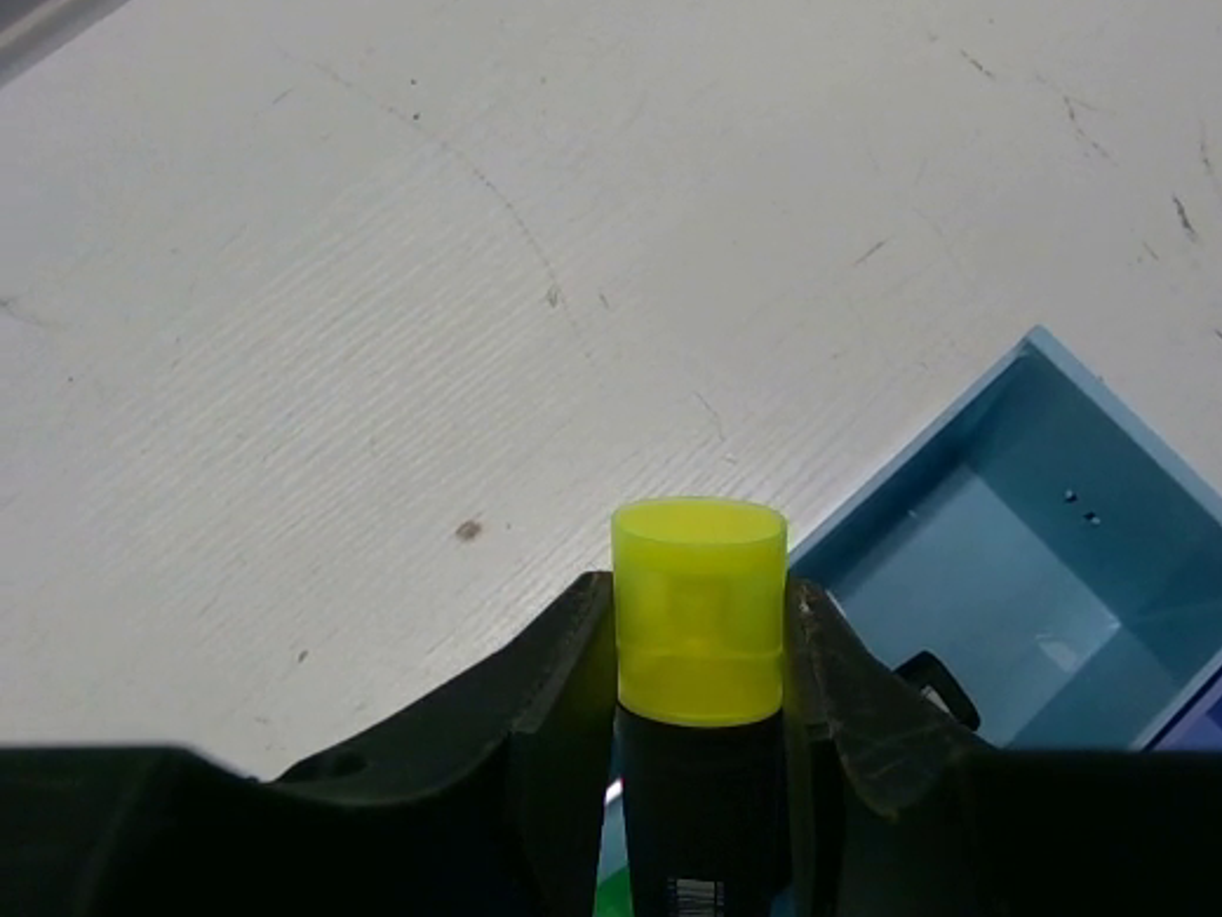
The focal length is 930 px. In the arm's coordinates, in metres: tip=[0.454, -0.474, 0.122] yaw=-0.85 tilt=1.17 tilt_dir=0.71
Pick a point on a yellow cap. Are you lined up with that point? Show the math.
Yellow cap: at (699, 619)
Spot straight below the gripper: (701, 599)
Error right in the image ≈ 0.000 m
Error up in the image ≈ -0.007 m
Image right, in the arm's axes = (cos(yaw), sin(yaw)) = (cos(-0.85), sin(-0.85)) = (0.660, -0.751)
Image up, in the arm's axes = (-sin(yaw), cos(yaw)) = (0.751, 0.660)
Move = error right * image right + error up * image up = 0.000 * (0.660, -0.751) + (-0.007) * (0.751, 0.660) = (-0.005, -0.005) m
Target = tip + move = (0.454, -0.474) + (-0.005, -0.005) = (0.449, -0.479) m
Distance to move = sqrt((-0.005)^2 + (-0.005)^2) = 0.007 m
Lined up (within 0.02 m)? 0.007 < 0.02, so yes
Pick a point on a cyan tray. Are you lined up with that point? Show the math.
Cyan tray: at (1035, 560)
Spot straight below the gripper: (701, 599)
Error right in the image ≈ 0.090 m
Error up in the image ≈ 0.028 m
Image right, in the arm's axes = (cos(yaw), sin(yaw)) = (cos(-0.85), sin(-0.85)) = (0.660, -0.751)
Image up, in the arm's axes = (-sin(yaw), cos(yaw)) = (0.751, 0.660)
Move = error right * image right + error up * image up = 0.090 * (0.660, -0.751) + 0.028 * (0.751, 0.660) = (0.080, -0.049) m
Target = tip + move = (0.454, -0.474) + (0.080, -0.049) = (0.534, -0.523) m
Distance to move = sqrt(0.080^2 + (-0.049)^2) = 0.094 m
Lined up (within 0.02 m)? 0.094 >= 0.02, so no
